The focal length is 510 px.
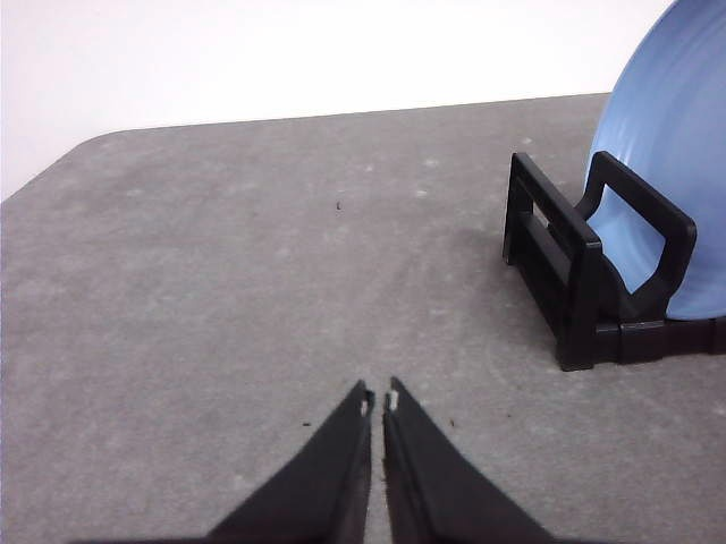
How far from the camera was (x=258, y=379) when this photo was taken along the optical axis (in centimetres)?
29.0

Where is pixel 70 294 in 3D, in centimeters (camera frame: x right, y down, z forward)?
(-22.2, 1.7, 37.6)

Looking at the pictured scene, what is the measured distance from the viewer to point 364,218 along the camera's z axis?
1.459ft

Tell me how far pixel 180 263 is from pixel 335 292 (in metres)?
0.134

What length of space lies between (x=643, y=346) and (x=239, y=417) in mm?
216

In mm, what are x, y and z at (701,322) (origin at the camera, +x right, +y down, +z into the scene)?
(169, 27, 271)

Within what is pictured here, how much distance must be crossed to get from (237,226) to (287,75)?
1.035 feet

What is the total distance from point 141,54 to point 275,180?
0.301 m

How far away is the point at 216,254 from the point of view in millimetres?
410

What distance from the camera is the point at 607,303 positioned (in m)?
0.278

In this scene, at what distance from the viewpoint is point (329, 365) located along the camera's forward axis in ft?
0.969

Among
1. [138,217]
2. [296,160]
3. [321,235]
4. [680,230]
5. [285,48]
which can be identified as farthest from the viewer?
[285,48]

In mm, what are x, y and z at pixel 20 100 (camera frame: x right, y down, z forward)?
(-474, -228, 686)

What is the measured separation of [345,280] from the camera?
0.366 metres

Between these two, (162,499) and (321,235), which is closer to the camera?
(162,499)

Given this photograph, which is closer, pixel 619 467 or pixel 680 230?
pixel 619 467

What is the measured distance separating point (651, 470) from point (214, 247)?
33.4cm

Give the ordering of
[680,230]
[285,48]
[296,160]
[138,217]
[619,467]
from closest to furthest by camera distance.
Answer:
[619,467] → [680,230] → [138,217] → [296,160] → [285,48]

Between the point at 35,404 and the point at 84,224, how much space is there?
0.232m

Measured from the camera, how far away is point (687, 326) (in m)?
0.272

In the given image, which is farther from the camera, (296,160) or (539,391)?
(296,160)

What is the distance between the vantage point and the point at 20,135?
0.711 meters

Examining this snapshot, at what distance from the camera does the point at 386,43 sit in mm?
658
